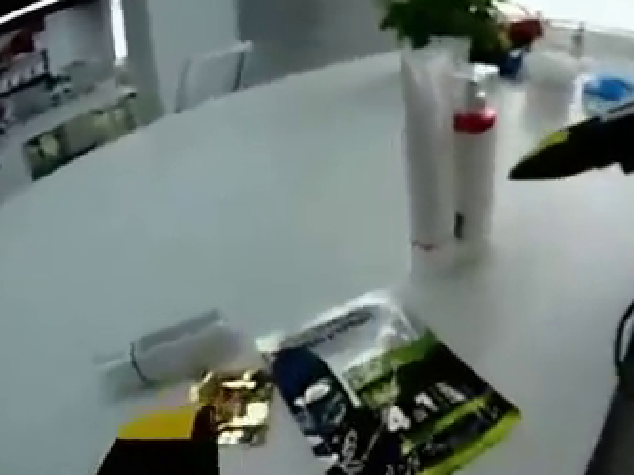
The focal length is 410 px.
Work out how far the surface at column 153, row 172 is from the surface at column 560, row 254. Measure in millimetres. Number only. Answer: 656
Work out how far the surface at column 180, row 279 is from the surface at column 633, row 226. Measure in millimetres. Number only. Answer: 478
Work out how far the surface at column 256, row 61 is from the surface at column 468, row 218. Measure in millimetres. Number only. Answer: 3472
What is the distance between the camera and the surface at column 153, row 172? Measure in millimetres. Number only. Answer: 693
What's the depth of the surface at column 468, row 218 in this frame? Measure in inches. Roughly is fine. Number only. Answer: 13
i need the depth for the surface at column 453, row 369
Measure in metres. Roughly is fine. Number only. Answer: 0.24
